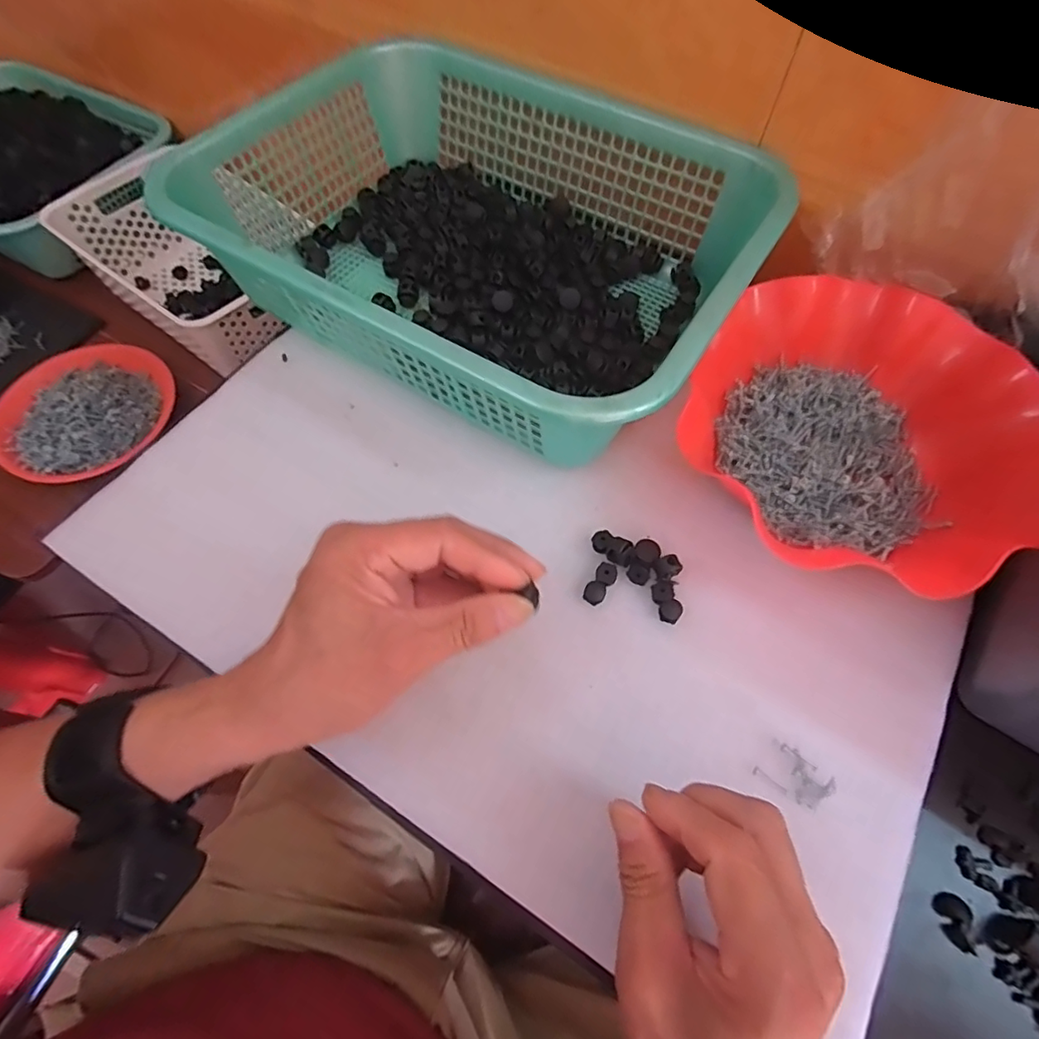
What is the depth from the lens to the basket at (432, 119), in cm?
40.9
